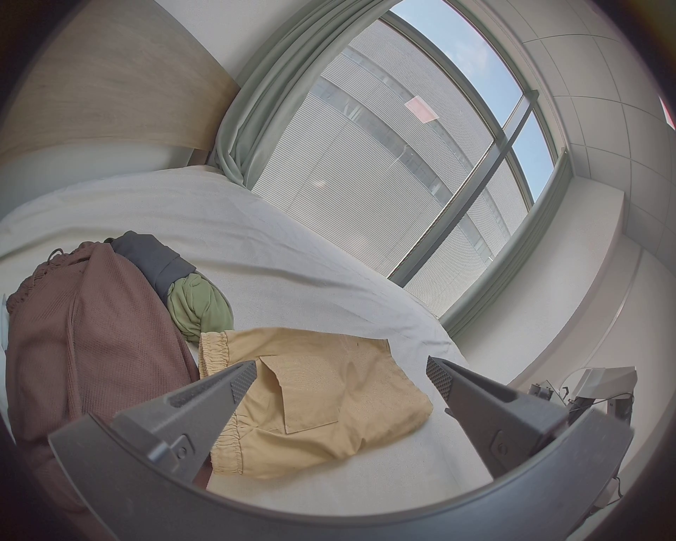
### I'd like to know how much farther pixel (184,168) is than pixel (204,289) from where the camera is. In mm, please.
332 mm

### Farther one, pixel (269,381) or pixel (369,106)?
pixel (369,106)

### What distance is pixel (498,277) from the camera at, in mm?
1467 mm

